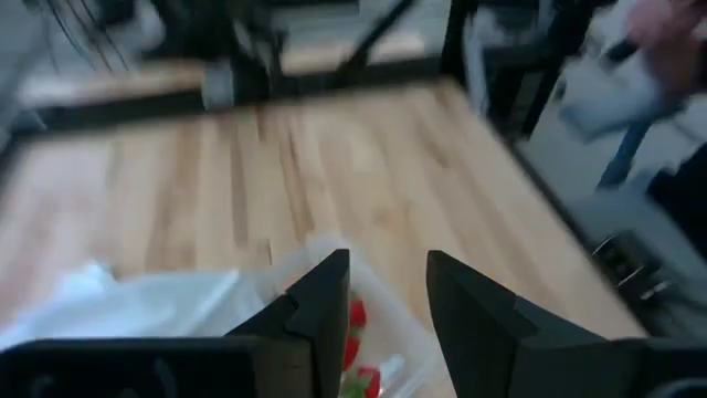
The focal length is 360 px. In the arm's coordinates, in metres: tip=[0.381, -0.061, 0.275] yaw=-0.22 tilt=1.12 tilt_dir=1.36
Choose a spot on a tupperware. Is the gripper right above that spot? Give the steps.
Tupperware: pixel (370, 331)
Going straight down, the gripper lands: below the picture
Error right in the picture ~ 0.000 m
Error up in the picture ~ 0.095 m
Picture right, in the arm's axes = (cos(yaw), sin(yaw)) = (cos(-0.22), sin(-0.22)) = (0.976, -0.218)
Picture up, in the arm's axes = (-sin(yaw), cos(yaw)) = (0.218, 0.976)
Move = error right * picture right + error up * picture up = 0.000 * (0.976, -0.218) + 0.095 * (0.218, 0.976) = (0.021, 0.093) m
Goal = tip + move = (0.381, -0.061) + (0.021, 0.093) = (0.402, 0.032) m
Distance to move = sqrt(0.021**2 + 0.093**2) = 0.095 m
Lined up (within 0.02 m)? 0.095 >= 0.02, so no
